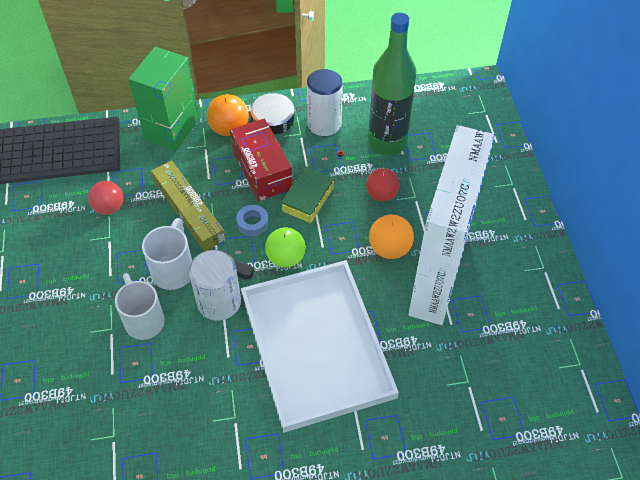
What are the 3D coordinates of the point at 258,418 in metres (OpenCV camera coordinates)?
(-0.095, 0.276, 1.246)

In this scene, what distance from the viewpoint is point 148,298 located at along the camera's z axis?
1.333 metres

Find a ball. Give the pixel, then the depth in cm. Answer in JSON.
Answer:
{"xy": [105, 197], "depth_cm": 141.6}

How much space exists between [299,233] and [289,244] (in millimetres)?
40

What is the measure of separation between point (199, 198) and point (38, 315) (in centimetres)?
33.8

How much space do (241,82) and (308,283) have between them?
4.836ft

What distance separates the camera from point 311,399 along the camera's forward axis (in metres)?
1.260

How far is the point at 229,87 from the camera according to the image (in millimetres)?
2688

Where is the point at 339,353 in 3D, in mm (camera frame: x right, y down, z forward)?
(32, 184, 1304)

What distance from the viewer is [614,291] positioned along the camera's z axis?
4.204ft

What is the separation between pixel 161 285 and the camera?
53.83 inches

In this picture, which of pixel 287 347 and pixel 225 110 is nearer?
pixel 287 347

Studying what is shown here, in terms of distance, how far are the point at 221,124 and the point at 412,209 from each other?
1.286 feet

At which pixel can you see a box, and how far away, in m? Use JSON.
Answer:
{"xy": [164, 98], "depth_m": 1.427}

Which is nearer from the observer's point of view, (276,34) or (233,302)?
(233,302)

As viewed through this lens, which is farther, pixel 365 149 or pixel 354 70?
pixel 354 70

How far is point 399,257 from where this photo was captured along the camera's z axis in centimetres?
138.5

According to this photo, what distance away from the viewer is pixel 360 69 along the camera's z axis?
9.003 ft

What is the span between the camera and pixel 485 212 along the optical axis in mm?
1465
